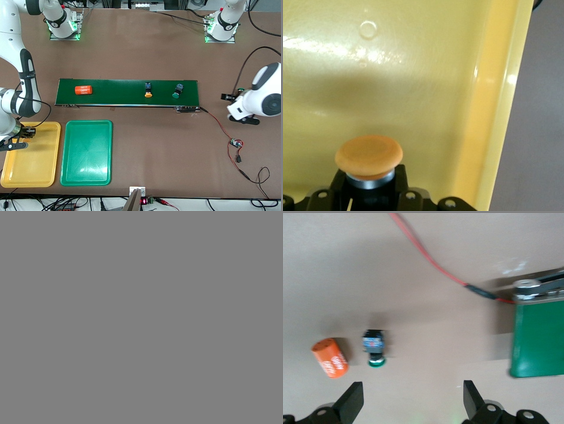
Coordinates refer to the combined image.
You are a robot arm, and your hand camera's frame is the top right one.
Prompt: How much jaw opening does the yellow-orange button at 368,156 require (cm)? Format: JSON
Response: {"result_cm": 4.1}

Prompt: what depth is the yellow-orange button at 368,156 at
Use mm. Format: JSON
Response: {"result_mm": 139}

